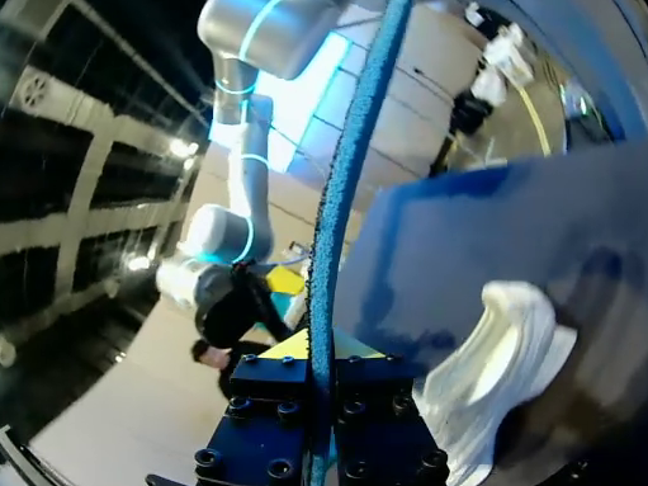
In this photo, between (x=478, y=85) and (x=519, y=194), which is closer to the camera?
(x=519, y=194)

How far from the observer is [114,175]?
140.80 inches

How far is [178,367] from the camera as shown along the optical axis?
2163 mm

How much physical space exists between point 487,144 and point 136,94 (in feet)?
15.968

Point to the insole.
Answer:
(344, 170)

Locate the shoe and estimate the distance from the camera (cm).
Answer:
(505, 354), 21.5 cm

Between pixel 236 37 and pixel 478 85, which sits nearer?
pixel 236 37

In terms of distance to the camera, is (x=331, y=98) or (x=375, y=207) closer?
(x=375, y=207)

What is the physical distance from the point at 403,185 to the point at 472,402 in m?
0.766

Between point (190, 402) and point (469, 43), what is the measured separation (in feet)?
14.482

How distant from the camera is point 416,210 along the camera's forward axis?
0.683 meters

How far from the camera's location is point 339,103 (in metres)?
1.962

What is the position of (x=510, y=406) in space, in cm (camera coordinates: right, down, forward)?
(17.7, 16.0, 17.4)

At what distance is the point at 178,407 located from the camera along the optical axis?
1.802m

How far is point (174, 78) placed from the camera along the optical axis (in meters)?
3.630

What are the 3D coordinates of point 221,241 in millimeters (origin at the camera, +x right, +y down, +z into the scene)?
(-190, -1, 471)

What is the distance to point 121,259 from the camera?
15.412 ft

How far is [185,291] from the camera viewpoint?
1.277 feet

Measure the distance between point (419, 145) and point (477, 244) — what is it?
201.9 centimetres
